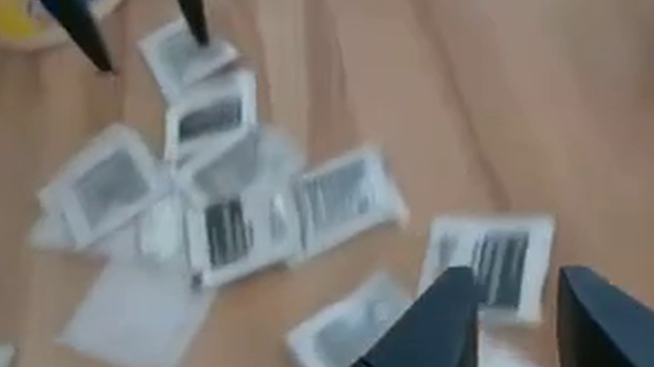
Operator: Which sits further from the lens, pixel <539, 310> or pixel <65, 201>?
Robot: Pixel <65, 201>
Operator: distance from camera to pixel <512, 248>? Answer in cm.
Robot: 31.0 cm
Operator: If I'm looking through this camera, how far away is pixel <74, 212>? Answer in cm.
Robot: 40.8 cm
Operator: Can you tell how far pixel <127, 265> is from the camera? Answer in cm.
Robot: 37.8 cm
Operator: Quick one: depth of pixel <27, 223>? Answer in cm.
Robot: 41.7 cm
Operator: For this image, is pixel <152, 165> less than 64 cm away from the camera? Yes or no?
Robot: Yes
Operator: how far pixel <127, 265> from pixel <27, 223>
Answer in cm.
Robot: 7.4 cm
